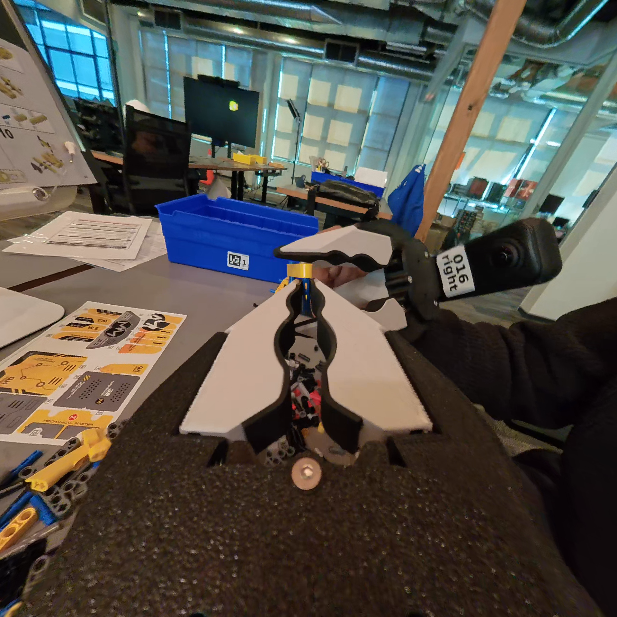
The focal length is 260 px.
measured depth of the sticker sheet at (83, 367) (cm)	25.8
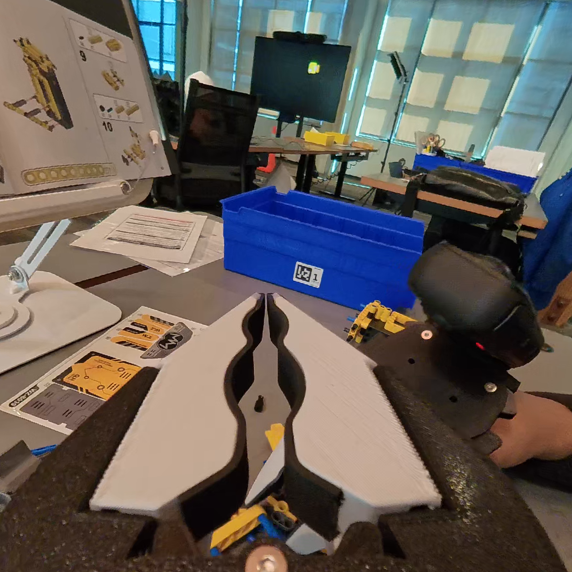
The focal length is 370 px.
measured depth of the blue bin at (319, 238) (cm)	50.0
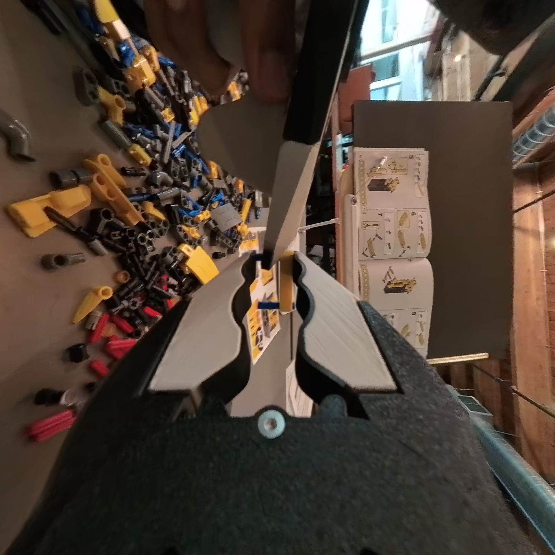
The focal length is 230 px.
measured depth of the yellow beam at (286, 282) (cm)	13.9
